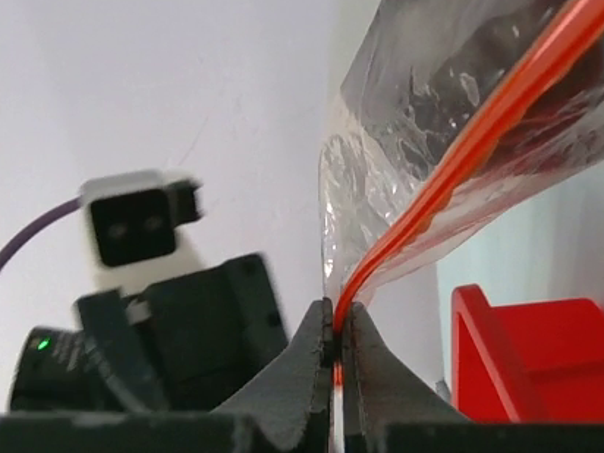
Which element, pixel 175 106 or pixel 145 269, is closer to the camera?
pixel 145 269

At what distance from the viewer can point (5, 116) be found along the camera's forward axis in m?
0.71

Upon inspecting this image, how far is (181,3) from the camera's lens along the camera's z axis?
2.212 feet

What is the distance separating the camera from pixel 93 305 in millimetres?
248

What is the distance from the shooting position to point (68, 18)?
0.68 m

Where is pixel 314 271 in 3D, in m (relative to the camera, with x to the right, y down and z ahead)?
(0.018, 0.061, 0.775)

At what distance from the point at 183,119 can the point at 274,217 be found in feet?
0.54

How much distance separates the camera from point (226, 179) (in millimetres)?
737

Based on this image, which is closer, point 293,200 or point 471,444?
point 471,444

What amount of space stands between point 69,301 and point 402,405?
77.9 centimetres

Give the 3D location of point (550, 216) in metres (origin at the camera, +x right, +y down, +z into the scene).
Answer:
(0.163, -0.007, 0.366)

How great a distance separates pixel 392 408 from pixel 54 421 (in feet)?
0.16

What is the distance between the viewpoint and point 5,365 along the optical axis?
810mm

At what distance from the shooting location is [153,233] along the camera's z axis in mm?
285

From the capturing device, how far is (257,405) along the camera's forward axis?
3.11 inches

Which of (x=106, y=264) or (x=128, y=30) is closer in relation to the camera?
(x=106, y=264)

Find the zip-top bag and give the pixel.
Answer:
[456, 31]

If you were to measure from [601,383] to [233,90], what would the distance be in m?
0.55
